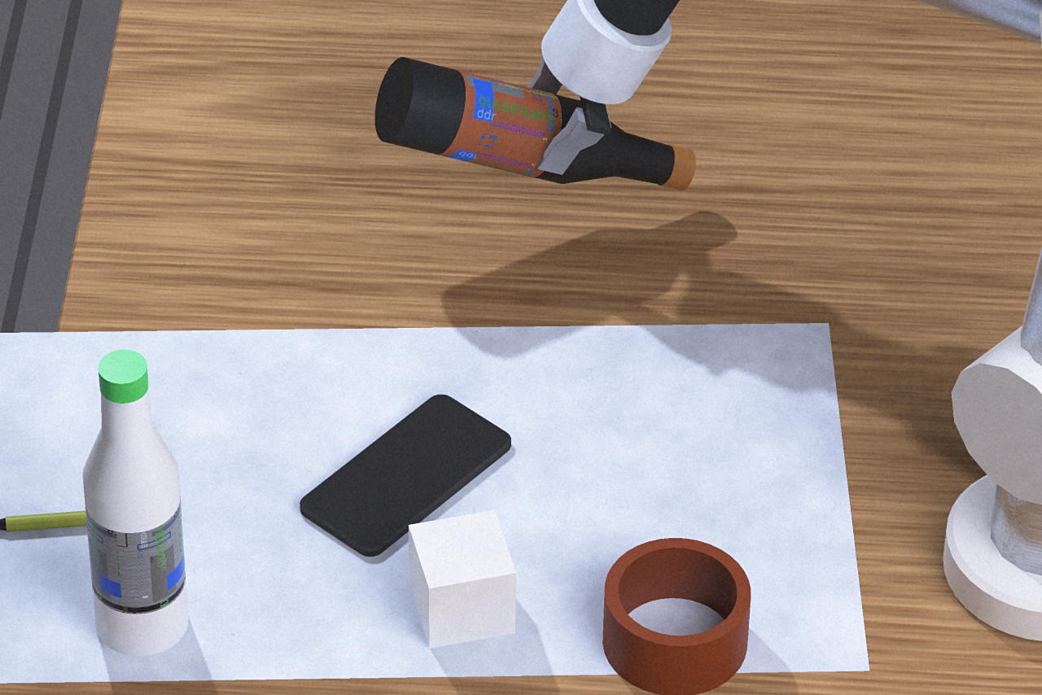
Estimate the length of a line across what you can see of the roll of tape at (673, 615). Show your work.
Physical size ≈ 9.2 cm
Opposite edges: (603, 613), (749, 619)
Size in pixels = √((749 - 603)² + (619 - 613)²) = 146 px
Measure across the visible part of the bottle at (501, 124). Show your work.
Physical size ≈ 23.7 cm
Opposite edges: (378, 95), (695, 171)
Size in pixels = √((695 - 378)² + (171 - 95)²) = 326 px
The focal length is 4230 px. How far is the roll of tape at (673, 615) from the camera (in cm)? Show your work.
Depth = focal length × physical size / size in pixels = 4230 × 9.2 / 146 = 266.5 cm
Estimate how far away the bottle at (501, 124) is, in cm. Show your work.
Depth = focal length × physical size / size in pixels = 4230 × 23.7 / 326 = 307.5 cm
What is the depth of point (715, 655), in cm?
267.7
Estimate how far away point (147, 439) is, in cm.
260.6
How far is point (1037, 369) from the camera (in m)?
2.606
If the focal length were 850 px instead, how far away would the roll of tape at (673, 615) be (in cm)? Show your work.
Depth = focal length × physical size / size in pixels = 850 × 9.2 / 146 = 53.6 cm
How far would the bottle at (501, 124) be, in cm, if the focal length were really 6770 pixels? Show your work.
Depth = focal length × physical size / size in pixels = 6770 × 23.7 / 326 = 492.2 cm
